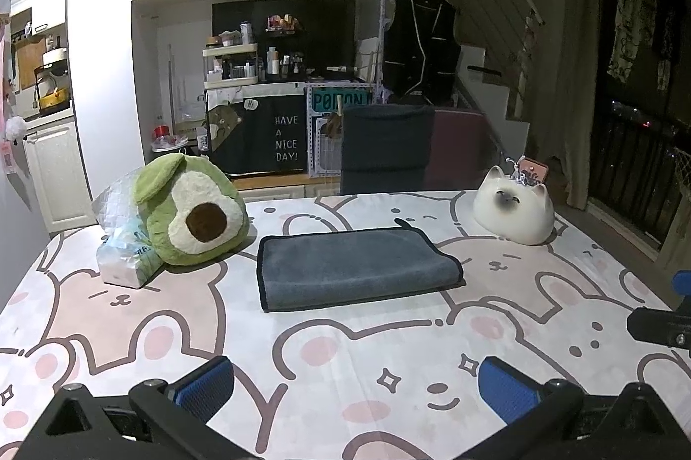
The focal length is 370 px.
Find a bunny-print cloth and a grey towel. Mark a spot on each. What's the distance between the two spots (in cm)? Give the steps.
Bunny-print cloth: pixel (158, 323), depth ≈ 44.7 cm
Grey towel: pixel (353, 268), depth ≈ 54.9 cm
Offset in the image plane ≈ 27.3 cm
Depth offset = 54.9 - 44.7 = 10.2 cm
Straight-line distance = √(offset in the image plane² + depth offset²) = √(27.3² + 10.2²) = 29.1 cm
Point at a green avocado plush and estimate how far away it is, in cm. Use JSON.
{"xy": [189, 215], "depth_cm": 52.4}
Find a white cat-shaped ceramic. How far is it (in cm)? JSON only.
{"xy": [513, 211], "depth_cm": 64.1}
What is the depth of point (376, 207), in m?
0.759
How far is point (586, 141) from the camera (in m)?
2.465
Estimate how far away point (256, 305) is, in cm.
48.9
